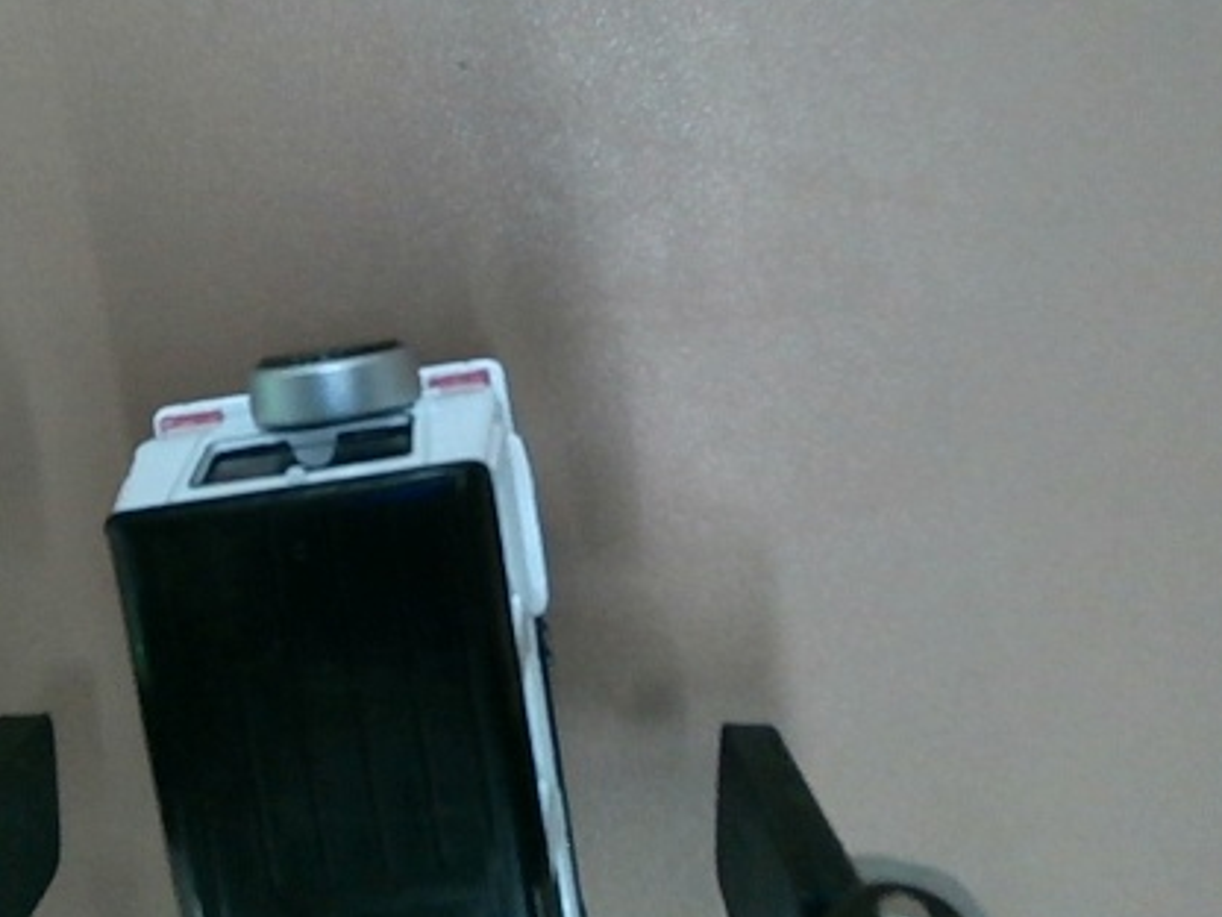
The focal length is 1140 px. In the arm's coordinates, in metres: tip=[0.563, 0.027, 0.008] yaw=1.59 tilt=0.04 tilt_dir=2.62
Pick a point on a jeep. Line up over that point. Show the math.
Jeep: pixel (336, 718)
Spot straight below the gripper: (399, 753)
Offset right in the image ≈ -0.005 m
Offset up in the image ≈ 0.021 m
Image right, in the arm's axes = (cos(yaw), sin(yaw)) = (cos(1.59), sin(1.59)) = (-0.019, 1.000)
Image up, in the arm's axes = (-sin(yaw), cos(yaw)) = (-1.000, -0.019)
Move = offset right × image right + offset up × image up = -0.005 × (-0.019, 1.000) + 0.021 × (-1.000, -0.019) = (-0.021, -0.005) m
New position = tip + move = (0.563, 0.027) + (-0.021, -0.005) = (0.542, 0.022) m
Length of the move = √((-0.021)² + (-0.005)²) = 0.022 m
Lined up before moving (within 0.02 m)? 0.022 ≥ 0.02, so no
